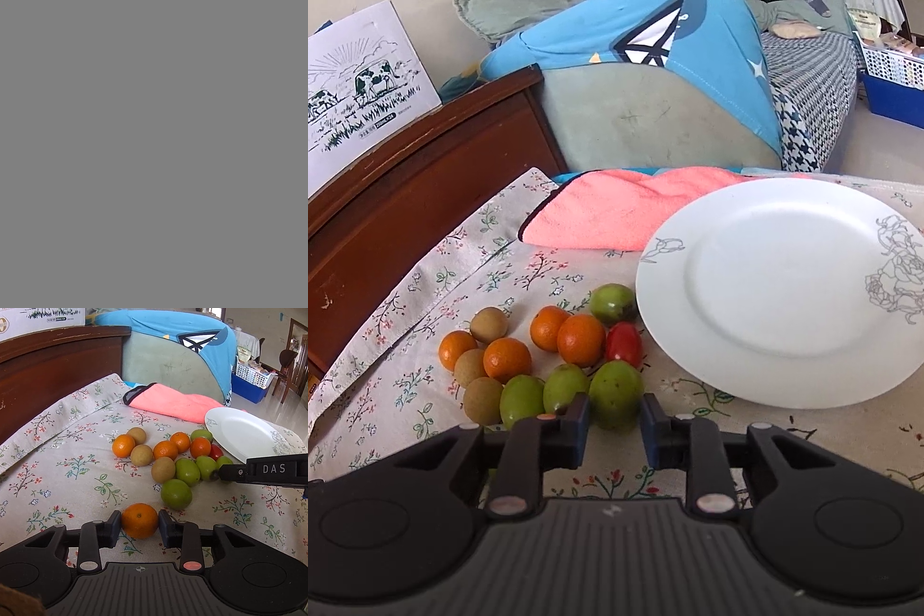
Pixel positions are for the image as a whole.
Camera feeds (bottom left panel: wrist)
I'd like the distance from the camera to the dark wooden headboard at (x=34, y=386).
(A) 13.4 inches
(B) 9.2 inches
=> B
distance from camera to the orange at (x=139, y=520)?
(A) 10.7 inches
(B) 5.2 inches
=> B
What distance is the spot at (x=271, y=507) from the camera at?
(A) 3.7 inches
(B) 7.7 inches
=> B
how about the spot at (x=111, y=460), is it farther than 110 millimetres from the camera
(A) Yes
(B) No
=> A
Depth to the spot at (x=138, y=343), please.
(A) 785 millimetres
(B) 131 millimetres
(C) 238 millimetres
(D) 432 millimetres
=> D
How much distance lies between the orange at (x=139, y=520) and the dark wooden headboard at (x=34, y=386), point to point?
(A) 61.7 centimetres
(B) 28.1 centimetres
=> B
